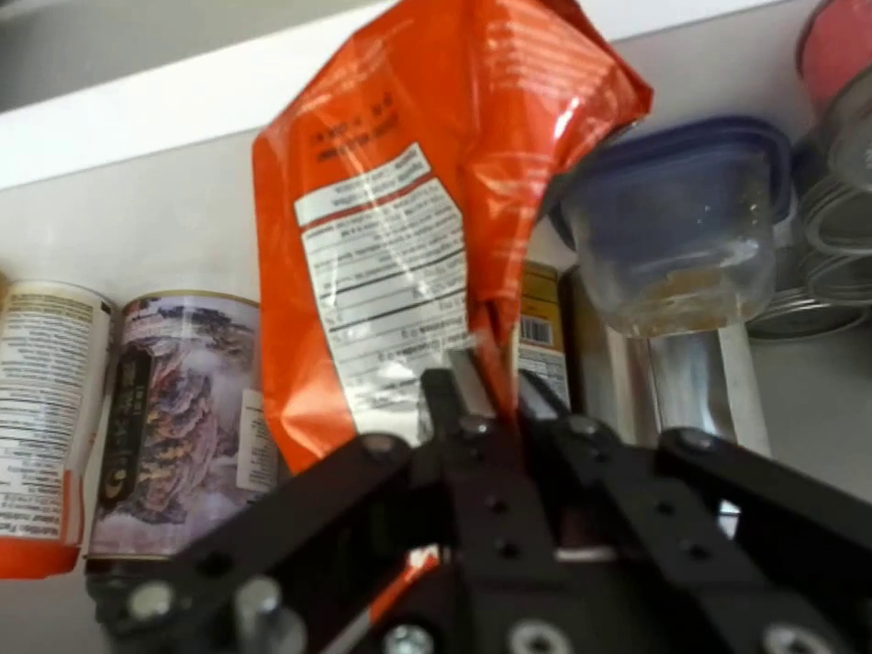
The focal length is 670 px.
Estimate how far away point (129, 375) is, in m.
0.354
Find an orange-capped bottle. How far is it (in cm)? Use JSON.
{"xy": [32, 425], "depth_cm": 32.6}
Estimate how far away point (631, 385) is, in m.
0.284
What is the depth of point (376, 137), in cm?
17.0
